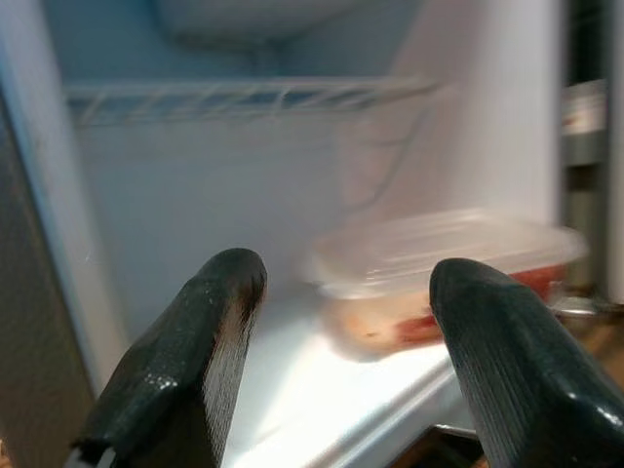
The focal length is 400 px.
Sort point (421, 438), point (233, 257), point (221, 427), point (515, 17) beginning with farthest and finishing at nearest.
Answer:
1. point (515, 17)
2. point (421, 438)
3. point (233, 257)
4. point (221, 427)

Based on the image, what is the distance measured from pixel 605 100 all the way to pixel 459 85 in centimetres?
11.5

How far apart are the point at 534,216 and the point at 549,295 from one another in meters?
0.087

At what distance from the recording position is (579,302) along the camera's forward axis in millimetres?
326

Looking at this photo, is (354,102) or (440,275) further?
(354,102)

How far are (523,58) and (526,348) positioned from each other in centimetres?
33.0

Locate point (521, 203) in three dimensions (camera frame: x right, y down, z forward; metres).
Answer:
(0.179, -0.027, 0.344)

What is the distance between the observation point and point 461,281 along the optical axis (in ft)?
0.274

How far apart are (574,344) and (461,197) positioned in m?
0.345

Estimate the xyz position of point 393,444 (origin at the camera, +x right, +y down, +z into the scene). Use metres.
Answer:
(0.037, 0.102, 0.191)

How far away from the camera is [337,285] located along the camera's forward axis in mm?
235

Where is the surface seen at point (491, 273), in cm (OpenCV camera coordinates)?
(3.7, 0.8, 8.3)

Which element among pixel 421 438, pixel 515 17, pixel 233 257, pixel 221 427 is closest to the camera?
pixel 221 427

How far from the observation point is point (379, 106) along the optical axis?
0.411 m

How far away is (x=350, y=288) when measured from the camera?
23.7 cm

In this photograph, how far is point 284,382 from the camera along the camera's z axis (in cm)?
22.2

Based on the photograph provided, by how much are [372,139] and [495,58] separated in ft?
0.470

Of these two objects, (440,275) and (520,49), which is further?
(520,49)

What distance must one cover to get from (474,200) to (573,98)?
11.5cm

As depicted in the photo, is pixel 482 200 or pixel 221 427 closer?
pixel 221 427

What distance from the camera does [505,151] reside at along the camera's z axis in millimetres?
344

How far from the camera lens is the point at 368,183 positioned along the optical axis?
0.445 metres

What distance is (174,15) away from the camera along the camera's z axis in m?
0.412
